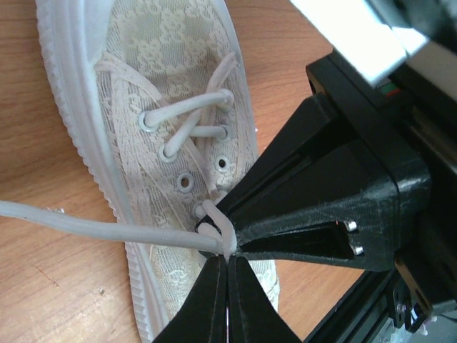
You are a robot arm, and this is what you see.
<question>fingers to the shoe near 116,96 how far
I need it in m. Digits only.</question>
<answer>0.079</answer>
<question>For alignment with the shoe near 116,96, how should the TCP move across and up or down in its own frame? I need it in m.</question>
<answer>left by 0.044; up by 0.053</answer>
